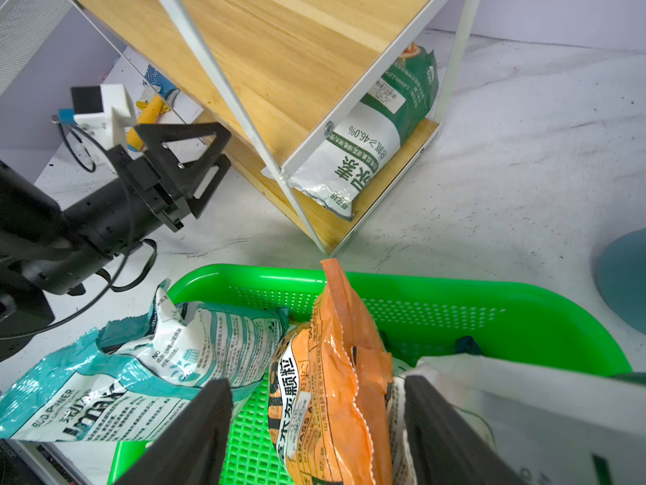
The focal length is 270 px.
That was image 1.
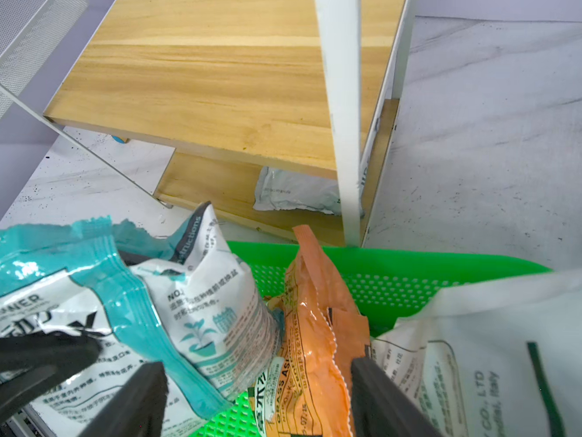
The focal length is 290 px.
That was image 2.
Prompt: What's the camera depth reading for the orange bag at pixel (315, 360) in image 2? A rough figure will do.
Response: roughly 184 mm

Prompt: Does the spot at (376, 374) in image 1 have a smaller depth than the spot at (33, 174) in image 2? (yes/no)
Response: yes

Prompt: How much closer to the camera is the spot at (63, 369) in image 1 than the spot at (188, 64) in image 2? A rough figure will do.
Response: 56 mm

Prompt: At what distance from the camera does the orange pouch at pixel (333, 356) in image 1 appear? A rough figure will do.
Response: roughly 167 mm

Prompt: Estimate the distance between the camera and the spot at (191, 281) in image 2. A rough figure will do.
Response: roughly 104 mm

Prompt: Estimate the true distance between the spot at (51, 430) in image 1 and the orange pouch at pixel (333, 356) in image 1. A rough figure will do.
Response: roughly 189 mm

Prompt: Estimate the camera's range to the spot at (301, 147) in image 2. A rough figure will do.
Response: roughly 174 mm

